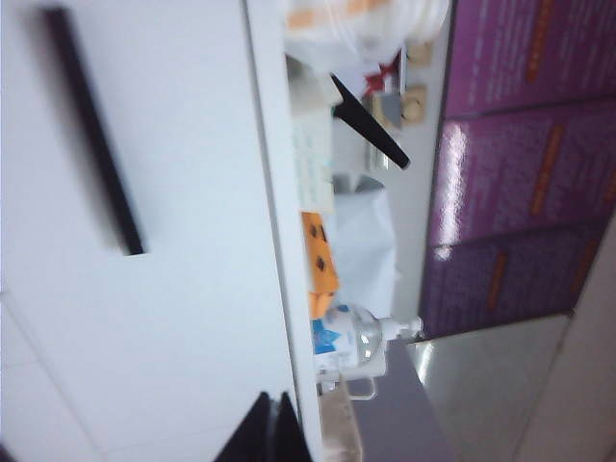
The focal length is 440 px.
> Say which is more distant from the camera: pixel (184, 189) or pixel (405, 425).
pixel (405, 425)
> Say the depth of pixel (33, 122). In centimetres, please. Just the number.
24.9
> Using depth, how far is pixel (405, 425) from pixel (108, 206) (centimetres)? Just the number.
98.2
